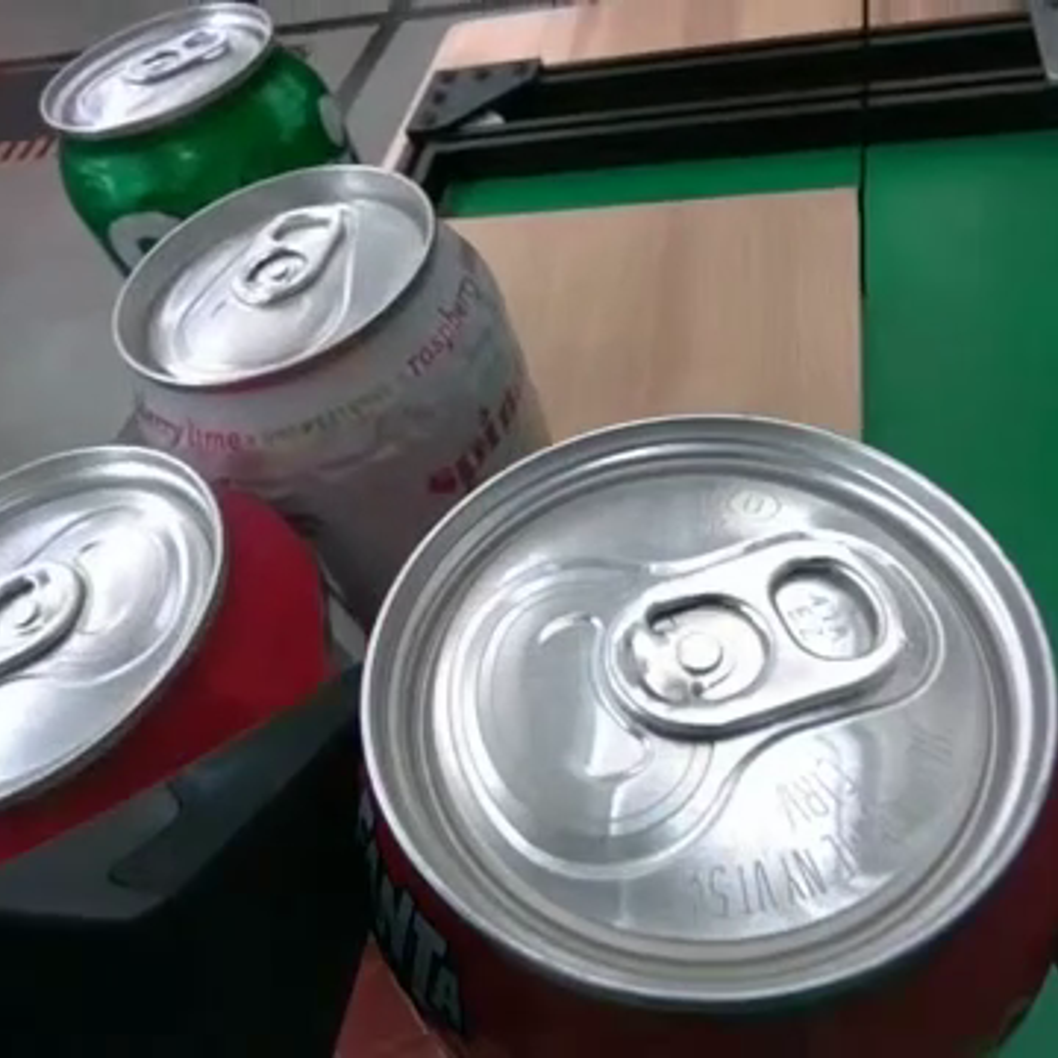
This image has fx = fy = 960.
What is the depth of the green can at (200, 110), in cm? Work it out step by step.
Actual span: about 6.0 cm
Edges: (62, 182), (305, 56)
Span in the image = sqrt((305 - 62)^2 + (182 - 56)^2) = 274 px
Distance = focal length * actual span / span in the image = 960 * 6.0 / 274 = 21.0 cm
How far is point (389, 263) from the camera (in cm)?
14.9
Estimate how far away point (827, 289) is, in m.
0.306
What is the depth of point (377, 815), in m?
0.076
